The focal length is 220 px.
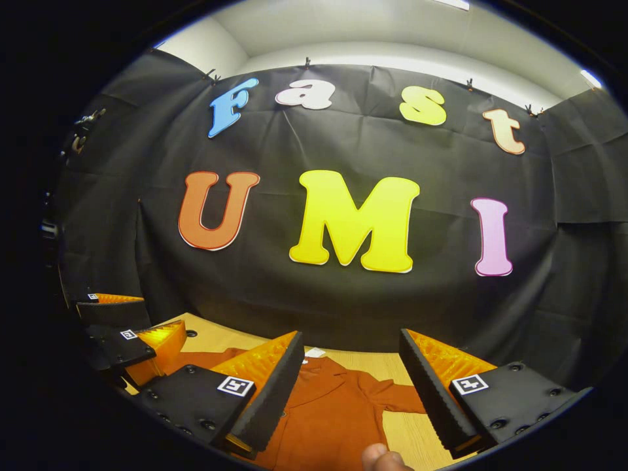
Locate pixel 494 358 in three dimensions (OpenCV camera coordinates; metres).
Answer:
(0.709, 0.589, 0.470)

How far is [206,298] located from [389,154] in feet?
2.889

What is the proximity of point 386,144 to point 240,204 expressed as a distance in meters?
0.554

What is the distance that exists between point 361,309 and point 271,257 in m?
0.323

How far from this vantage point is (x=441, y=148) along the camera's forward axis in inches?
24.53

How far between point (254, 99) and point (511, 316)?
1.476 metres

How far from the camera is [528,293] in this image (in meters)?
0.460

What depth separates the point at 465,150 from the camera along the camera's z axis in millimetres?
607

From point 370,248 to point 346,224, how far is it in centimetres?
10.7

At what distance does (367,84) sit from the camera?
70.1 cm

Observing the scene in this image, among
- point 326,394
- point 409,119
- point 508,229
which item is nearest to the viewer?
point 326,394

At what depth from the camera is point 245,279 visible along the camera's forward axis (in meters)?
0.638

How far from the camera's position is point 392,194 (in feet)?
1.987

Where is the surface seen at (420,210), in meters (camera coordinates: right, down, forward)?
(0.330, -0.092, 0.591)

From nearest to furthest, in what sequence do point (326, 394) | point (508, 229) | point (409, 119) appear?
point (326, 394) → point (508, 229) → point (409, 119)

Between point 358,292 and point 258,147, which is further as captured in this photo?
point 258,147

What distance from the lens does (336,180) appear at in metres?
0.638

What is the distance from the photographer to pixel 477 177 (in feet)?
1.909

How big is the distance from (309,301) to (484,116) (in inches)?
46.85

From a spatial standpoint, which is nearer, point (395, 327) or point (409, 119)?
point (395, 327)

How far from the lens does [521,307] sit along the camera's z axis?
18.15 inches

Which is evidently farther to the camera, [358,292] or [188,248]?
[188,248]

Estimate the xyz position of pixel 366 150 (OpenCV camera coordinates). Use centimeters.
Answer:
(16.7, -33.6, 65.5)
